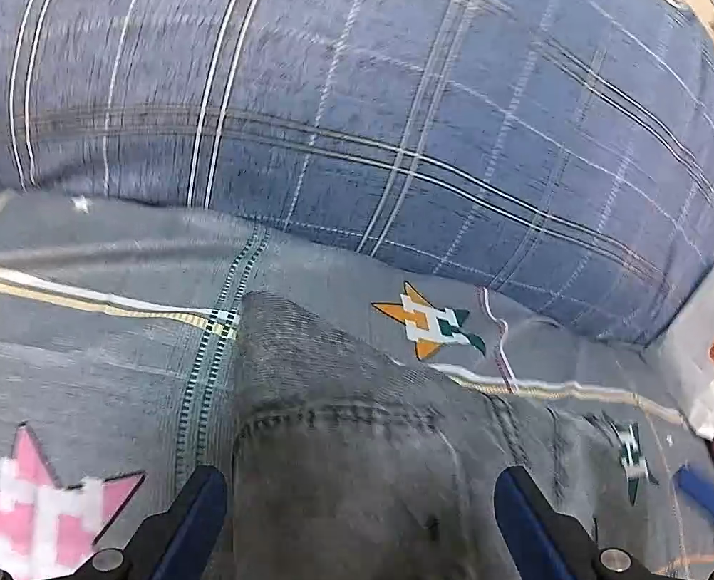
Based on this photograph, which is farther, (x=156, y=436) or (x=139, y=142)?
(x=139, y=142)

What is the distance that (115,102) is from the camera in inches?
10.70

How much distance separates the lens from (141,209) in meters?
0.315

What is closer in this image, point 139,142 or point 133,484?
point 133,484

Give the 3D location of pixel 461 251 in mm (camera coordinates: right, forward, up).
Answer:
(102, 425, 39)

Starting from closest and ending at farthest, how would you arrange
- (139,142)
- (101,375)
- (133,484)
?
(133,484), (101,375), (139,142)

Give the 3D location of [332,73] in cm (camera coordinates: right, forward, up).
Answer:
(-1.8, 30.8, 16.8)

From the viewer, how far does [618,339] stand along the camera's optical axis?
56.3 centimetres

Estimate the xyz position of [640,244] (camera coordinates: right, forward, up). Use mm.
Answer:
(350, 464, 69)

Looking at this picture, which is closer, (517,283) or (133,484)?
(133,484)

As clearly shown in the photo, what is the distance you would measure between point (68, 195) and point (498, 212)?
38.2 centimetres

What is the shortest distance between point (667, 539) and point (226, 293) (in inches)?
18.22

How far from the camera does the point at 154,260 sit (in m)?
0.279

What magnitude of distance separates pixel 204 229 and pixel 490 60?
276 mm

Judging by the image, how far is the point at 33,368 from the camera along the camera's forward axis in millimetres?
188

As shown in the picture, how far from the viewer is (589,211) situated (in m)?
0.425

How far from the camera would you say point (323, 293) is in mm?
331

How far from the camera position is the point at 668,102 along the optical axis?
1.265 feet

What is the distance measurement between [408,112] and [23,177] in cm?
32.3

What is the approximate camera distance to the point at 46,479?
0.155 m

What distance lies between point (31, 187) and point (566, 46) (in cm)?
48.5

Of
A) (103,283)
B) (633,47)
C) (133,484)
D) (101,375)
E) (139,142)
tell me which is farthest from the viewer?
(633,47)

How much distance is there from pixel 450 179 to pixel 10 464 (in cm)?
38.1
